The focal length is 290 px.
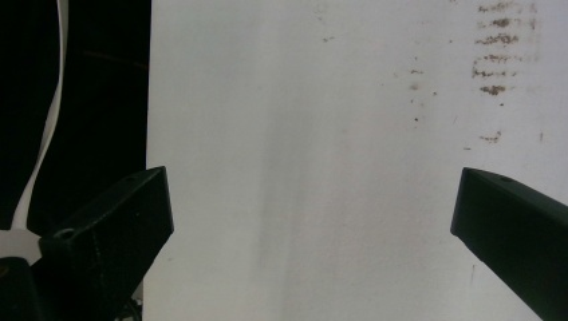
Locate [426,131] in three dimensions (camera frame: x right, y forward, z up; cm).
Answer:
(10.0, 20.2, 2.0)

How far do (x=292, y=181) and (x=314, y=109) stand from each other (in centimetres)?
5.3

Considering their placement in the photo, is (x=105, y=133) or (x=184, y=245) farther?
(x=105, y=133)

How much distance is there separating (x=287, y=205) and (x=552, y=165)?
0.188 m

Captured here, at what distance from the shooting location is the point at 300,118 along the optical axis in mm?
202

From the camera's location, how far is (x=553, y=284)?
0.214 ft

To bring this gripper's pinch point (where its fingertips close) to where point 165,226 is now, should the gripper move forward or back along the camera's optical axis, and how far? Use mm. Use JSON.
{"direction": "back", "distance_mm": 23}

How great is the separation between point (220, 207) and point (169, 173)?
0.044 metres

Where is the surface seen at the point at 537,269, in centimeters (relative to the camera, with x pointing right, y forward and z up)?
(6.0, 6.9, -2.6)

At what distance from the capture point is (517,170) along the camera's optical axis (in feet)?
0.667

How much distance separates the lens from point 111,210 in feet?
0.216

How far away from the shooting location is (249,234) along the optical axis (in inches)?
8.20

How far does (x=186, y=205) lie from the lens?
20.7 cm

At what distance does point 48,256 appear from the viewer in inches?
2.14

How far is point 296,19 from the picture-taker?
0.198m

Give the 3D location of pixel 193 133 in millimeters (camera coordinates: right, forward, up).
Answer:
(-63, 204, 19)

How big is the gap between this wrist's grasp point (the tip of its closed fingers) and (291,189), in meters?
0.094

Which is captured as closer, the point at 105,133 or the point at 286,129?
the point at 286,129

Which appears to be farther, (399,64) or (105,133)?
(105,133)

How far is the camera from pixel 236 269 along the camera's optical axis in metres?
0.210

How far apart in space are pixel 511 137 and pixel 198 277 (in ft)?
0.796

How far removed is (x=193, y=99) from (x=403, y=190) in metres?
0.161

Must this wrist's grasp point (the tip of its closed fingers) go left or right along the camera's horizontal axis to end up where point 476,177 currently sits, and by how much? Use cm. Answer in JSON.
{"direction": "right", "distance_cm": 4.9}

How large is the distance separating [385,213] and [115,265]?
0.179 metres

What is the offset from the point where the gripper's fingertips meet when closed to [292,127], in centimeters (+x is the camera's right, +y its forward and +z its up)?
(-0.2, 9.0, 2.9)
